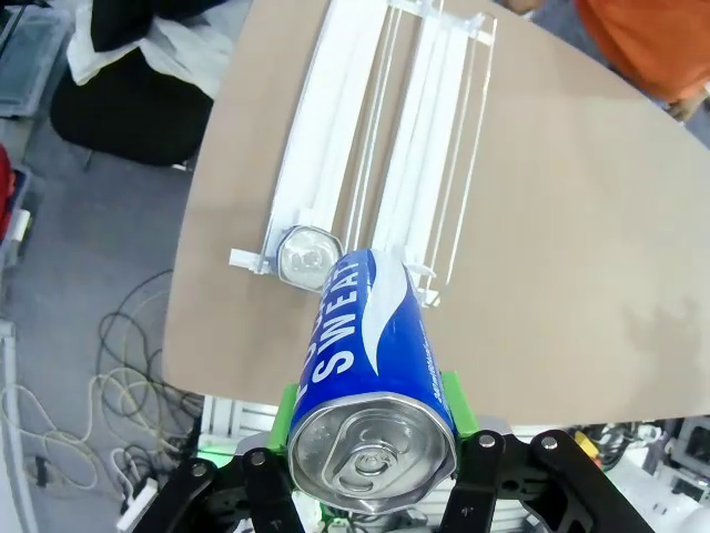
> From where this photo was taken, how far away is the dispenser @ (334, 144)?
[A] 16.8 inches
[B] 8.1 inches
[A] 16.8 inches
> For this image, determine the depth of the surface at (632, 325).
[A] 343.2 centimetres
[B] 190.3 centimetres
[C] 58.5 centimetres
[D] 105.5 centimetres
[C] 58.5 centimetres
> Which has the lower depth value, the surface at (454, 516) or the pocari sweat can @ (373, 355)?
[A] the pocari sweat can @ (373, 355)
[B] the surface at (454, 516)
[B] the surface at (454, 516)
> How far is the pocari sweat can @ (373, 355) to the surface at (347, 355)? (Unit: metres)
0.008 metres.
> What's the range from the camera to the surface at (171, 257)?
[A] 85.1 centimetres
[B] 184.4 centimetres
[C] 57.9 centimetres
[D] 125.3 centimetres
[D] 125.3 centimetres
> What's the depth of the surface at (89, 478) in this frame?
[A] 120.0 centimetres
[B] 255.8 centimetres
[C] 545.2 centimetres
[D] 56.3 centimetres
[A] 120.0 centimetres
